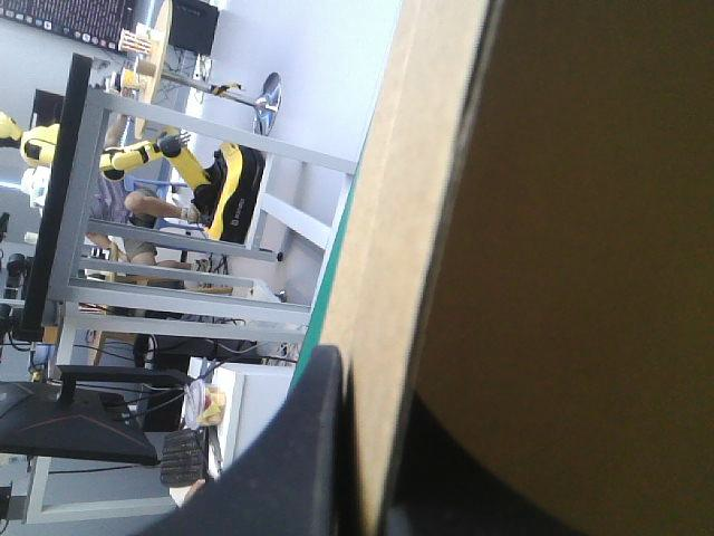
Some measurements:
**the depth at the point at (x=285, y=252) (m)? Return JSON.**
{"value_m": 2.178}

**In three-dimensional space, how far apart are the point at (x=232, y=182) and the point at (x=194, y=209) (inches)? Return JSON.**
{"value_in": 17.1}

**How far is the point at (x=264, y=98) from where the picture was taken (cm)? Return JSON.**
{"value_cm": 269.8}

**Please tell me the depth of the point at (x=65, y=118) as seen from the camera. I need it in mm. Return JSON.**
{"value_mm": 1309}

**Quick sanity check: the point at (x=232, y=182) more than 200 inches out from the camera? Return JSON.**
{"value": false}

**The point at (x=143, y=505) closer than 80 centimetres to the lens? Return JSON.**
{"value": false}

